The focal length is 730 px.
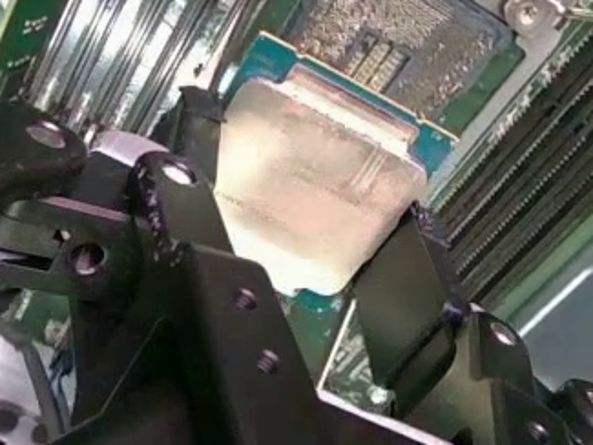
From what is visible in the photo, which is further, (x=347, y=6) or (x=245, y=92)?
(x=347, y=6)

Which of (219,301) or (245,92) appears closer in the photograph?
(219,301)

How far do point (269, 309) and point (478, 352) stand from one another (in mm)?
41

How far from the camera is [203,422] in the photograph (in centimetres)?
7.2

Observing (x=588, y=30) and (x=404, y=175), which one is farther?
(x=588, y=30)

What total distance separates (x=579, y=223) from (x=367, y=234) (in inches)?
3.98

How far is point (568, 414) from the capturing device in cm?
11.2

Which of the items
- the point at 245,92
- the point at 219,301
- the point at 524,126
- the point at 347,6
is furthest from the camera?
the point at 524,126

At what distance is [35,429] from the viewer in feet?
0.966

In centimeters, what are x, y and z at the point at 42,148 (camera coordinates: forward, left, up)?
(9.9, 3.5, 1.0)

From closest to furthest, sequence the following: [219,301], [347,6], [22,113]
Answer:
[219,301], [22,113], [347,6]

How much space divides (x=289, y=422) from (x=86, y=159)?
0.060 m

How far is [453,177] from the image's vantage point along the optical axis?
215 millimetres

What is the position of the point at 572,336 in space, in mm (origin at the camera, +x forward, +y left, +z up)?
(222, -82, -34)

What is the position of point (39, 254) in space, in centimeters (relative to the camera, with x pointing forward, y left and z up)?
(9.9, 3.6, -0.4)

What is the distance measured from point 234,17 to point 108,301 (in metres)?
0.105

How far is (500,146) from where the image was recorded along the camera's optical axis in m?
0.209

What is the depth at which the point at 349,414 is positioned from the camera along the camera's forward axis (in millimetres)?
89

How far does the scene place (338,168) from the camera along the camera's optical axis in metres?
0.143

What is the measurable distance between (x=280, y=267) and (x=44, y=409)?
113mm

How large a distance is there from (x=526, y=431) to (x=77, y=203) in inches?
2.67

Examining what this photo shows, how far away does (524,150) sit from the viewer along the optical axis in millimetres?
210

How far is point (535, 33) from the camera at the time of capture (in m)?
0.188
